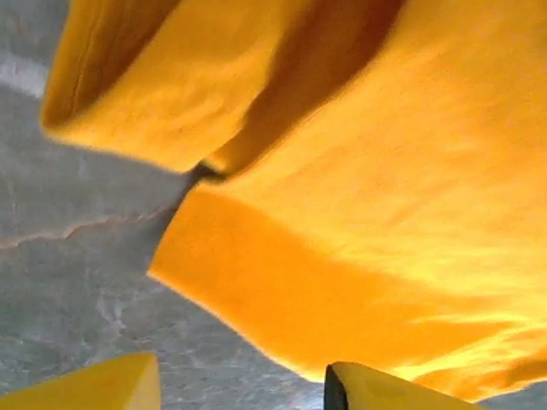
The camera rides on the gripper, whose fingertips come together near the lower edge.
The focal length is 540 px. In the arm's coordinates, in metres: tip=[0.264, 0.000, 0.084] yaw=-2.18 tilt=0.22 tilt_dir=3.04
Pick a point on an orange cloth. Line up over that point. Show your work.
Orange cloth: pixel (418, 60)
Going straight down, the gripper lands at: (215, 174)
Gap right in the image ≈ 0.050 m
Gap up in the image ≈ 0.032 m
Image right, in the arm's axes = (cos(yaw), sin(yaw)) = (cos(-2.18), sin(-2.18)) = (-0.572, -0.820)
Image up, in the arm's axes = (-sin(yaw), cos(yaw)) = (0.820, -0.572)
Move = gap right · image right + gap up · image up = 0.050 · (-0.572, -0.820) + 0.032 · (0.820, -0.572) = (-0.002, -0.059) m
Target = tip + move = (0.264, 0.000) + (-0.002, -0.059) = (0.262, -0.059) m
Distance to move = √((-0.002)² + (-0.059)²) = 0.059 m
Lined up already (within 0.02 m)? 0.059 ≥ 0.02, so no
